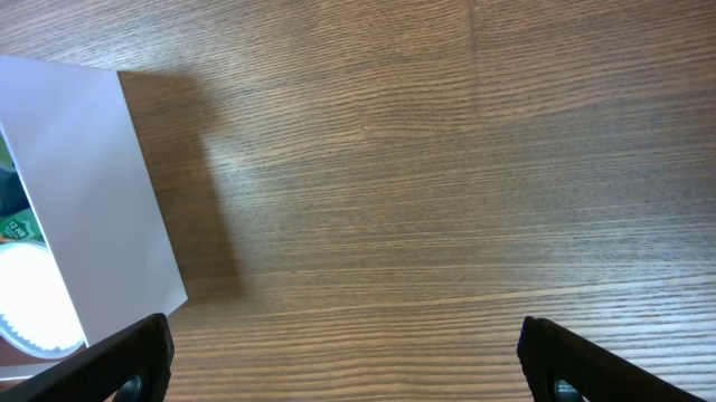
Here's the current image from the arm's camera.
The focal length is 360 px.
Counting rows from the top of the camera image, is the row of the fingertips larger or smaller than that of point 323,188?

Larger

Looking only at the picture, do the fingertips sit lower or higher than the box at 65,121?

Lower

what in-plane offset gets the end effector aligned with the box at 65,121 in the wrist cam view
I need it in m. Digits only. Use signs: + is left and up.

(+0.178, +0.024)

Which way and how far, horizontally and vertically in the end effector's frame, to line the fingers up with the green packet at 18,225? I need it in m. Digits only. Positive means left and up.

(+0.203, -0.032)

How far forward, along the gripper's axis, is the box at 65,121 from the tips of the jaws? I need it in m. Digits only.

0.147

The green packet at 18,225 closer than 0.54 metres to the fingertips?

Yes

